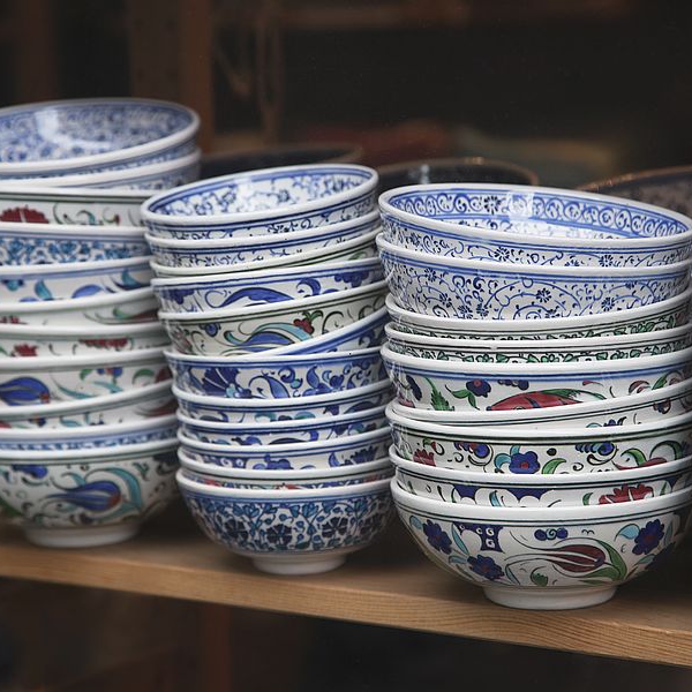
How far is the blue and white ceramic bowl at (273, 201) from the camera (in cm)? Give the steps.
Edges: (141, 216), (377, 186)
True size: about 13.3 cm
Size in pixels = sqrt((377 - 141)^2 + (216 - 186)^2) = 238 px
Focal length: about 2470 px
Distance from the camera = focal length * true size / size in pixels = 2470 * 13.3 / 238 = 138.0 cm
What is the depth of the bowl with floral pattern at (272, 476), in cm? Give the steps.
Edges: (179, 471), (391, 476)
True size: about 11.4 cm
Size in pixels = sqrt((391 - 179)^2 + (476 - 471)^2) = 212 px
Distance from the camera = focal length * true size / size in pixels = 2470 * 11.4 / 212 = 132.8 cm
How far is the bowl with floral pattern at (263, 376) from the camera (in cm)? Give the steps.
Edges: (172, 376), (386, 372)
True size: about 11.5 cm
Size in pixels = sqrt((386 - 172)^2 + (376 - 372)^2) = 214 px
Distance from the camera = focal length * true size / size in pixels = 2470 * 11.5 / 214 = 132.7 cm
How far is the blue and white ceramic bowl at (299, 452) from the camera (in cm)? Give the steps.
Edges: (181, 453), (390, 445)
True size: about 11.3 cm
Size in pixels = sqrt((390 - 181)^2 + (453 - 445)^2) = 209 px
Distance from the camera = focal length * true size / size in pixels = 2470 * 11.3 / 209 = 133.5 cm
